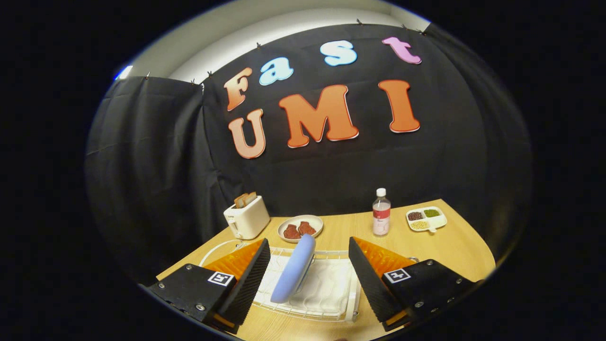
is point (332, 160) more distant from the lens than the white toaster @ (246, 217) Yes.
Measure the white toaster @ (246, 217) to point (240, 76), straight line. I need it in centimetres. Approx. 98 cm.
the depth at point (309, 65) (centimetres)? Approx. 60 cm.
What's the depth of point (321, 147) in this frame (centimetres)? Approx. 71 cm.
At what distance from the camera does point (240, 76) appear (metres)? Approx. 0.74 m.
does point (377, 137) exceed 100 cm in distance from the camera No.
